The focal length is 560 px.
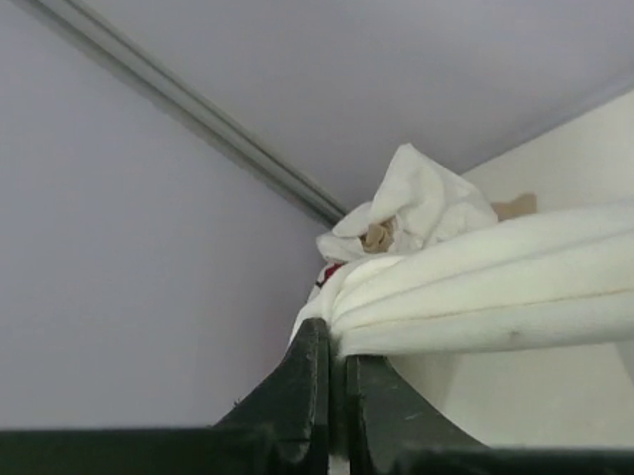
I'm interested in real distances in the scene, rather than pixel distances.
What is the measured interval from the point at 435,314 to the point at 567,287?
0.026 m

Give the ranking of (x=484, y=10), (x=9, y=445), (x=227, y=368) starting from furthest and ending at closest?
1. (x=484, y=10)
2. (x=227, y=368)
3. (x=9, y=445)

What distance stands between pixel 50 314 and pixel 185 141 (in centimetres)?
28.1

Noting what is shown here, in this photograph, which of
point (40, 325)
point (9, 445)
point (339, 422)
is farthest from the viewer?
point (40, 325)

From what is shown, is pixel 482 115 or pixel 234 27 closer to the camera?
pixel 234 27

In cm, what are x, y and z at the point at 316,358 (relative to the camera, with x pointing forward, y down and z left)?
(10.9, 2.4, 0.0)

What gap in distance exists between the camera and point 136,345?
47.1 cm

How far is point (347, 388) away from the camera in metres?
0.095

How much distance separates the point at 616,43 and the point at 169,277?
0.551 metres

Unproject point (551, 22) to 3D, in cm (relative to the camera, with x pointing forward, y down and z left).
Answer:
(60.5, -23.4, -25.5)

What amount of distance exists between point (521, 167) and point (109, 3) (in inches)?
20.02

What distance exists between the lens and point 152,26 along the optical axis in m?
0.587

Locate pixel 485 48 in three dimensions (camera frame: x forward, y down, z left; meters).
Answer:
(0.629, -0.212, -0.190)

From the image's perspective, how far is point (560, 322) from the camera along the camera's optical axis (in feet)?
0.333

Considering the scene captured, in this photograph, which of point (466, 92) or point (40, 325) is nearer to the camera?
point (40, 325)

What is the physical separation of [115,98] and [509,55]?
0.433 metres

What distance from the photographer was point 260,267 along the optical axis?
2.157 ft

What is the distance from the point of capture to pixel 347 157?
2.478 ft

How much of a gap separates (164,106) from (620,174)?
517mm

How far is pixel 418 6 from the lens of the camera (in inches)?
23.06

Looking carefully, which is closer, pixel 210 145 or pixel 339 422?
pixel 339 422

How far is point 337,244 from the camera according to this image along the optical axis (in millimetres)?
631

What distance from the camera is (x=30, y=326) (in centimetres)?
40.5
